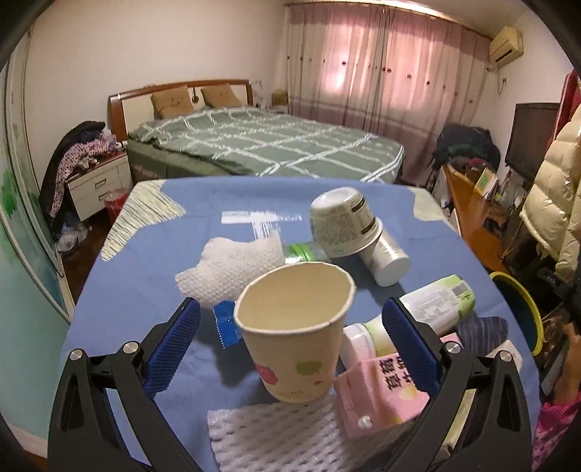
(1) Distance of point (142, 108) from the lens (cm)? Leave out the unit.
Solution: 152.9
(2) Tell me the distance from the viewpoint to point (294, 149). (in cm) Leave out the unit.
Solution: 125.6
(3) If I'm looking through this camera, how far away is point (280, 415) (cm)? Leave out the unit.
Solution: 11.8
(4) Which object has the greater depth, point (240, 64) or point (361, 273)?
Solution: point (240, 64)
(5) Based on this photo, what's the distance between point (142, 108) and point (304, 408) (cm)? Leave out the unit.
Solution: 242.4
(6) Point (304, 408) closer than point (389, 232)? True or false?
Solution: true
